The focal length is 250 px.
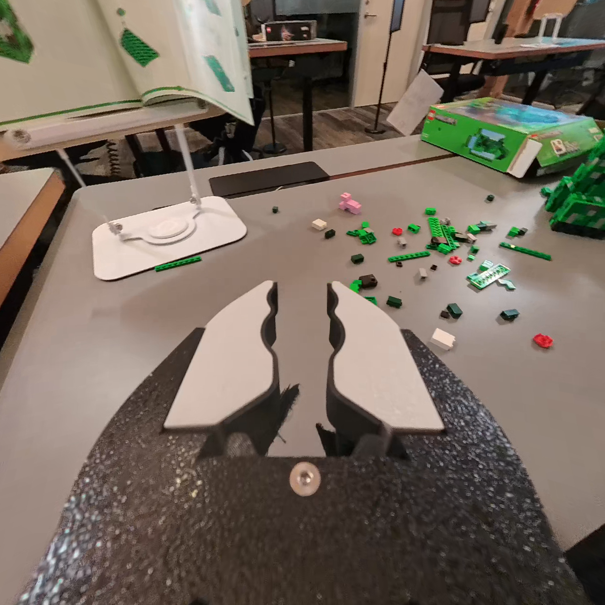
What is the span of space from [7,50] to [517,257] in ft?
2.034

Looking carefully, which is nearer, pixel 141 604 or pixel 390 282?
pixel 141 604

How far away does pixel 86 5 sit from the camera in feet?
0.808

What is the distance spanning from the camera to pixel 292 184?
21.63 inches

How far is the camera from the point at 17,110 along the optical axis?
0.244 metres

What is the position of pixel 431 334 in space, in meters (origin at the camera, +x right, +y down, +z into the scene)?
(0.145, 0.036, 0.287)

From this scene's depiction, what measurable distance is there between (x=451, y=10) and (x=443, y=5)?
103mm

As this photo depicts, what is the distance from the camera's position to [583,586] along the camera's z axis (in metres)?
0.165

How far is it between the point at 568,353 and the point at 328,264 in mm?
285

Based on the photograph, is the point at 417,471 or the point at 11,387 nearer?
the point at 417,471

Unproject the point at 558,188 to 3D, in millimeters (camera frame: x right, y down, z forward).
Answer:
(445, -198, 441)

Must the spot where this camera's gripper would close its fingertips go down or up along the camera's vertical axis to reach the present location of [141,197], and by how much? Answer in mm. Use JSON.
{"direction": "up", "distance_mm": 201}

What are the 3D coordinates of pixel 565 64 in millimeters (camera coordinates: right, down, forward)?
(2125, -1924, 2051)

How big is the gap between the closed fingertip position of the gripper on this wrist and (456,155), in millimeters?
715

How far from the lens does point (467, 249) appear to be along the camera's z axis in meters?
0.387

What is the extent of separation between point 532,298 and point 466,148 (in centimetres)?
47.6

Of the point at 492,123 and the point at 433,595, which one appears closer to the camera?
the point at 433,595

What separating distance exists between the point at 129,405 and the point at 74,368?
0.277m

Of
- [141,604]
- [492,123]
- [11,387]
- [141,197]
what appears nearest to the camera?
[141,604]

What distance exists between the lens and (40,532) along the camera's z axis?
18.0 cm

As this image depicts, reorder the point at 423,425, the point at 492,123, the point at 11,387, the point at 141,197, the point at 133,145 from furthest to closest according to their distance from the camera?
the point at 133,145
the point at 492,123
the point at 141,197
the point at 11,387
the point at 423,425

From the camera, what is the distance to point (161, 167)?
1.758 metres

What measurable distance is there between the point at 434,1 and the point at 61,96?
11.898 ft

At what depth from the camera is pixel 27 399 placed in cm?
24.3

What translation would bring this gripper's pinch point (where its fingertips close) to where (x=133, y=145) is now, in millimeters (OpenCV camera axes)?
(-1082, -998, 1480)

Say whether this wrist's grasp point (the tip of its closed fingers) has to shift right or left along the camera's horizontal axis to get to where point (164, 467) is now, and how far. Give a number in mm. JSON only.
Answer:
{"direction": "left", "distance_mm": 30}

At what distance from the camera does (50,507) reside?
7.43 inches
